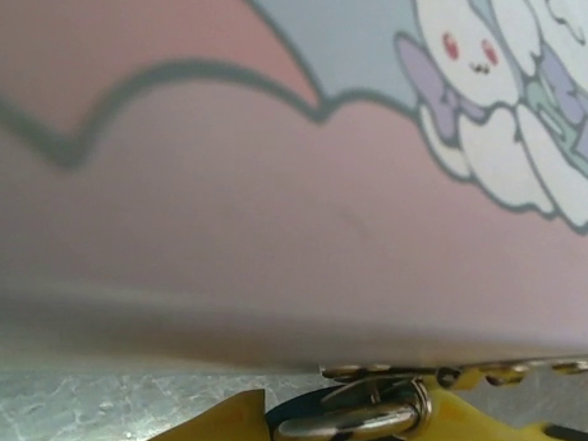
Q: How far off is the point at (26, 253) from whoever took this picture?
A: About 0.029 m
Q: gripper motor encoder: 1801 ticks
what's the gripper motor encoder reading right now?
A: 1801 ticks
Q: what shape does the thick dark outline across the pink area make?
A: it makes a scalloped, wavy shape with curved bumps and points.
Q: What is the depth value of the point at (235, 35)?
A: About 0.039 m
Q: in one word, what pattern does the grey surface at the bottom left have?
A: marbled
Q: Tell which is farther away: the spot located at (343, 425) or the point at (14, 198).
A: The spot located at (343, 425)
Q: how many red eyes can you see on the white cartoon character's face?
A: there are two red eyes on its face.
